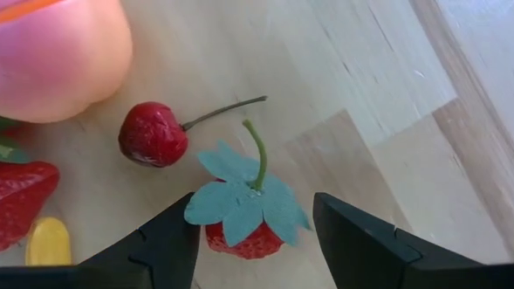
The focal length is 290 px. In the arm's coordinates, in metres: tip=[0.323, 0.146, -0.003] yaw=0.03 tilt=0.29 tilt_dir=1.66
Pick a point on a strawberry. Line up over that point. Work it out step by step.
Strawberry: pixel (241, 235)
Where the gripper would land: (264, 204)
Gap right in the image ~ -0.009 m
Gap up in the image ~ -0.008 m
Image right, in the arm's axes = (cos(yaw), sin(yaw)) = (cos(0.03), sin(0.03)) = (1.000, 0.030)
Image up, in the arm's axes = (-sin(yaw), cos(yaw)) = (-0.030, 1.000)
Move = gap right * image right + gap up * image up = -0.009 * (1.000, 0.030) + (-0.008) * (-0.030, 1.000) = (-0.009, -0.008) m
Goal = tip + move = (0.323, 0.146) + (-0.009, -0.008) = (0.314, 0.138) m
Distance to move = sqrt((-0.009)**2 + (-0.008)**2) = 0.012 m
Lined up already (within 0.02 m)? 0.012 < 0.02, so yes
